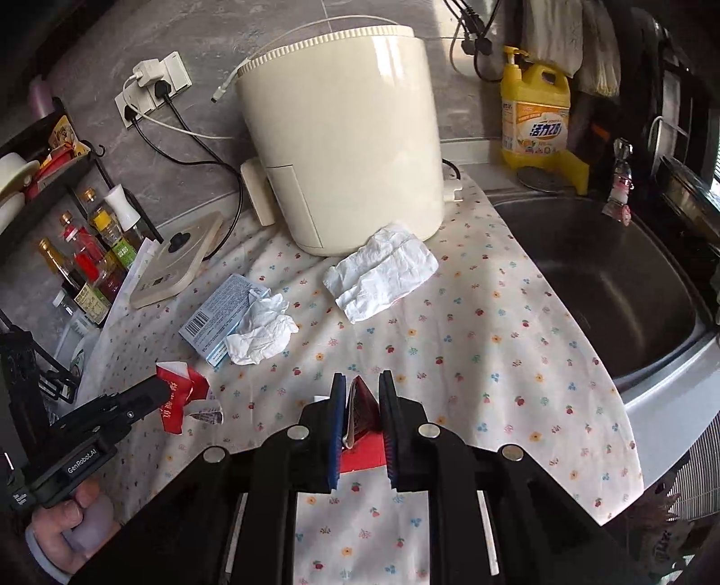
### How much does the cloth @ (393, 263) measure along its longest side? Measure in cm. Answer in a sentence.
That's around 11.1 cm.

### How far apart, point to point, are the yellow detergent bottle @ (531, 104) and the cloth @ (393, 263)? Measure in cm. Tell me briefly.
Around 39.2 cm.

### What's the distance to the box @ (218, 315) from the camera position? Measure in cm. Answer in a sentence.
That's 28.2 cm.

